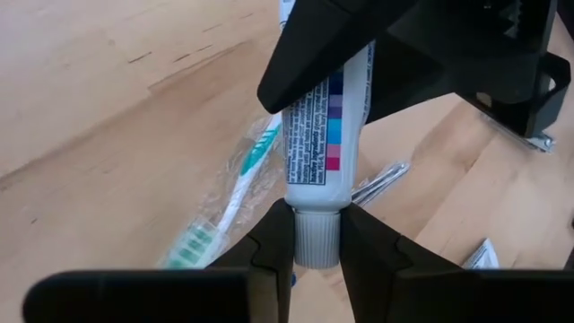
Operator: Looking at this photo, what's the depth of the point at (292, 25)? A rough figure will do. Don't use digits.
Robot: eight centimetres
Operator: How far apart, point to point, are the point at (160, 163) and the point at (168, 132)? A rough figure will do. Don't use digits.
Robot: two centimetres
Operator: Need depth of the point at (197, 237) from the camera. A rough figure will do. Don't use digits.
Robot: sixteen centimetres
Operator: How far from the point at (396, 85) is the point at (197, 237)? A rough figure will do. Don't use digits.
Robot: twelve centimetres
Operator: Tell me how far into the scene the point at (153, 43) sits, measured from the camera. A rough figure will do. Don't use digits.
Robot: sixteen centimetres
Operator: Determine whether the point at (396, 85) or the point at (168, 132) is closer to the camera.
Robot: the point at (396, 85)
